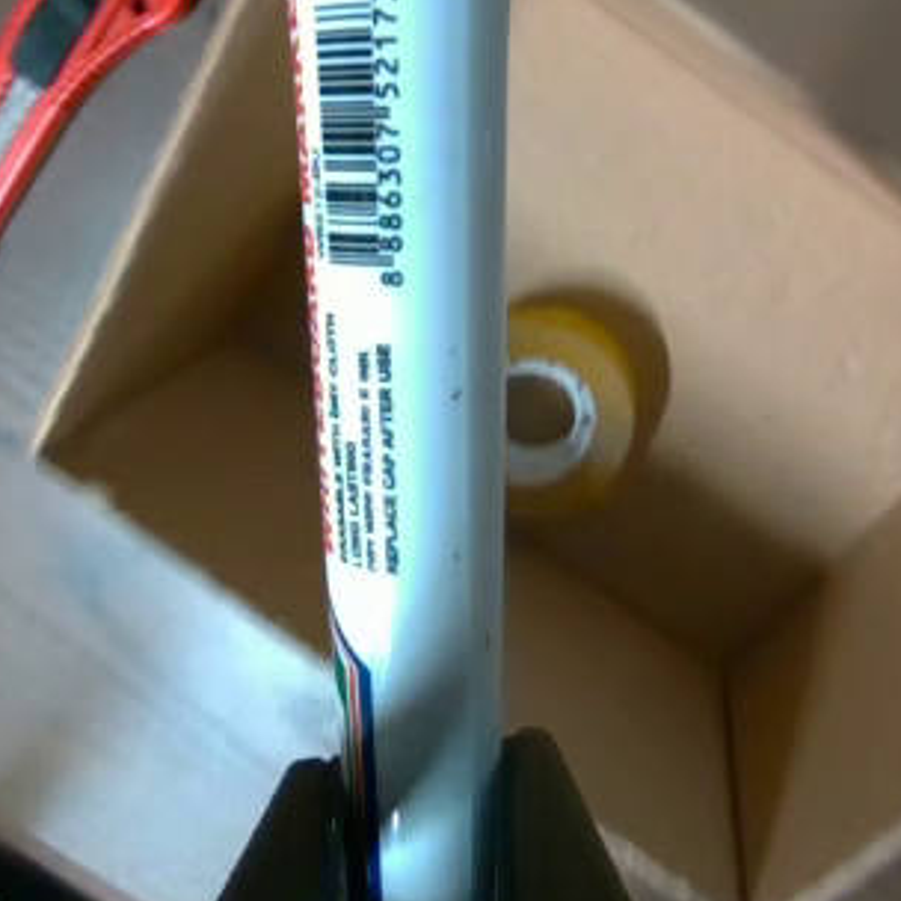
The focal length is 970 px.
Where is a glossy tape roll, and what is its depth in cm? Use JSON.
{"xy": [570, 371], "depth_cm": 25.5}
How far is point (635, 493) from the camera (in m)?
0.279
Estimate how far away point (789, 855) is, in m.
0.209
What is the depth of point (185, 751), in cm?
36.3
